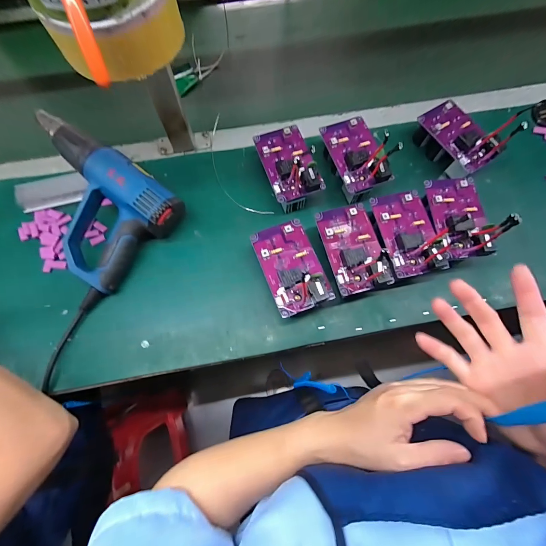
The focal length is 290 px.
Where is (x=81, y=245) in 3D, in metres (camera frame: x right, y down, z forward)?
(-0.321, -0.046, 0.483)

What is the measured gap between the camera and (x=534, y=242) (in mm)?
505

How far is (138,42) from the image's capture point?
0.284 m

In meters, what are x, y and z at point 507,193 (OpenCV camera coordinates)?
(0.439, -0.149, 0.538)

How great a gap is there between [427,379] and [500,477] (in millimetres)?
71

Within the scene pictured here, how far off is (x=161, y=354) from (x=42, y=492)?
11.73 inches

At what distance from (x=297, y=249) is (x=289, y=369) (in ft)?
2.780

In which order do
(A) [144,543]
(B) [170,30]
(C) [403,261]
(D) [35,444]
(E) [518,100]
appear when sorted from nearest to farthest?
(A) [144,543], (B) [170,30], (D) [35,444], (C) [403,261], (E) [518,100]

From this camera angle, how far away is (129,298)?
0.474 meters

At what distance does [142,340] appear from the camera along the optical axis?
1.493 feet

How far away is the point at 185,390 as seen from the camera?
3.527 ft

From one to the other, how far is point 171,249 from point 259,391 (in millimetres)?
881

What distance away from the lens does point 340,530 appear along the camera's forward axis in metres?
0.166

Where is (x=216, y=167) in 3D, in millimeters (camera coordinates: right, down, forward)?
(-107, -201, 545)

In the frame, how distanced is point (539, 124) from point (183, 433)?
1232 millimetres

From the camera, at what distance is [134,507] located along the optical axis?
0.749 feet

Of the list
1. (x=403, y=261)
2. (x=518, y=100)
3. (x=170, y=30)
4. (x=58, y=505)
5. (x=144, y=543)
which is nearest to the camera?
(x=144, y=543)

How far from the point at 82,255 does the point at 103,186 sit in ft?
0.398

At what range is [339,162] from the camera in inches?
19.21

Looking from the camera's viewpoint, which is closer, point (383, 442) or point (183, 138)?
point (383, 442)

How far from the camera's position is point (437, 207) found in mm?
467

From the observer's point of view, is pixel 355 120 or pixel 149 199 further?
pixel 355 120

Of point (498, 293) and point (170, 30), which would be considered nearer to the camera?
point (170, 30)
